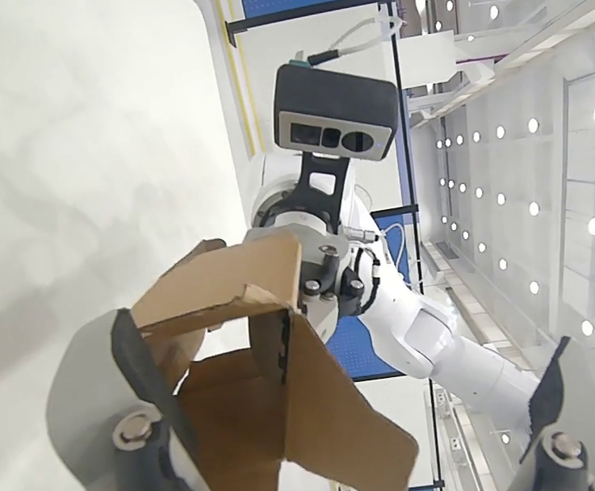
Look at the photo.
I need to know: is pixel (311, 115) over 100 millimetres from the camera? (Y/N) Y
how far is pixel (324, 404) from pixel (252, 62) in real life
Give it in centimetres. 327.2 centimetres
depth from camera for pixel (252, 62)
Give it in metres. It's 3.098 metres away.
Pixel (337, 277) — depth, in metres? Around 0.240 metres.
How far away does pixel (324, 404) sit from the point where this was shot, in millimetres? The depth is 133 millimetres.
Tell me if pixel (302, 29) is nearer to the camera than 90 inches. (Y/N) N
